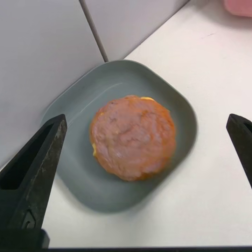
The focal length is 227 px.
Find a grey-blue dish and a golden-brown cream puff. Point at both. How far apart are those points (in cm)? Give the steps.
Grey-blue dish: at (181, 104), depth ≈ 21.6 cm
Golden-brown cream puff: at (132, 136), depth ≈ 18.2 cm
Gap across the image ≈ 5.6 cm
Depth gap = 21.6 − 18.2 = 3.4 cm
Distance = √(gap across the image² + depth gap²) = √(5.6² + 3.4²) = 6.6 cm
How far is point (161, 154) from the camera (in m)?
0.18
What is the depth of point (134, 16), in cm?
24.0
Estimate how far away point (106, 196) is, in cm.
21.9
